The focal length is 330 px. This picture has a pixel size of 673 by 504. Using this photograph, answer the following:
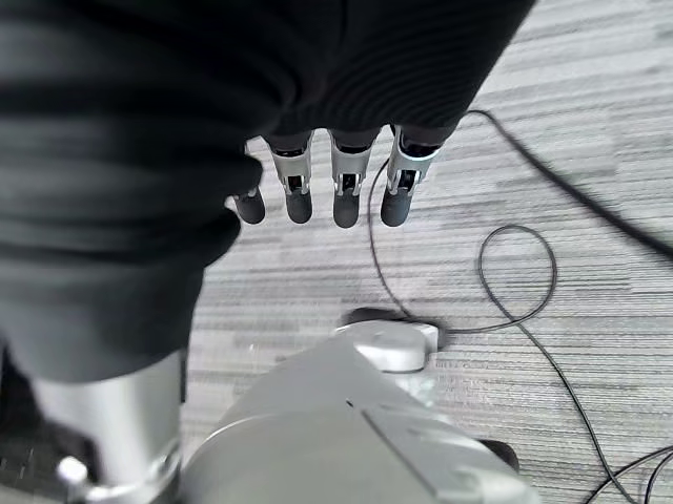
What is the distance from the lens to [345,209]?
0.594 ft

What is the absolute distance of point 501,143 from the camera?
0.564m

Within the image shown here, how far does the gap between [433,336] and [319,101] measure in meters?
0.528

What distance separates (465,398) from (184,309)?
572 mm

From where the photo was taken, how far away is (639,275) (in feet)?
1.576

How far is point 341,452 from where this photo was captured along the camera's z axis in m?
0.121

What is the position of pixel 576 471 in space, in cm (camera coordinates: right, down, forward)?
(36.7, 29.2, 47.4)

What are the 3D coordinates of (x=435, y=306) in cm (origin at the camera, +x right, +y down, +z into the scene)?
(19.5, 6.4, 56.5)

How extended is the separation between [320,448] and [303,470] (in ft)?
0.041

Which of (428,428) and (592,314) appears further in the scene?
(592,314)

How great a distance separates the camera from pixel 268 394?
14.1 centimetres

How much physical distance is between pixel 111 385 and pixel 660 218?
687mm

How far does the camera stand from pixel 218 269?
72.9 centimetres

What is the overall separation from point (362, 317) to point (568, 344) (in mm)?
314

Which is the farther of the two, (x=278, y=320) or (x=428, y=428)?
(x=278, y=320)

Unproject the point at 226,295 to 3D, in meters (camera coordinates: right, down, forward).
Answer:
(-0.203, 0.058, 0.713)

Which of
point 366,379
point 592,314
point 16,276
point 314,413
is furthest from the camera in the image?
point 592,314

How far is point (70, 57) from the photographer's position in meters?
0.035

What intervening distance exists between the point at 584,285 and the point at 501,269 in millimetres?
114

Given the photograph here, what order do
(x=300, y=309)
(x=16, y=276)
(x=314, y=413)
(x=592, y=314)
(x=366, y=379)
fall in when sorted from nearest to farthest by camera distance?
(x=16, y=276), (x=314, y=413), (x=366, y=379), (x=592, y=314), (x=300, y=309)

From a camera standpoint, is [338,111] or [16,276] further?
[338,111]

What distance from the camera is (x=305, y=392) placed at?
14.5cm

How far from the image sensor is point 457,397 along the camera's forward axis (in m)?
0.535
